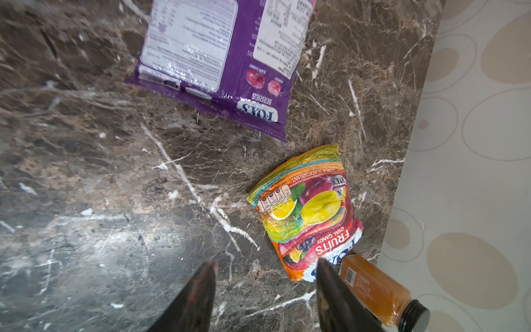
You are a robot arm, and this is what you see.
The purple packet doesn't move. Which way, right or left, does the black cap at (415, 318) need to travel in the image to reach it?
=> Left
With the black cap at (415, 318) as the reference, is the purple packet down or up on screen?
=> Up
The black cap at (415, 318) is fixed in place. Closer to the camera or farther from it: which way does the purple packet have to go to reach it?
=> Farther
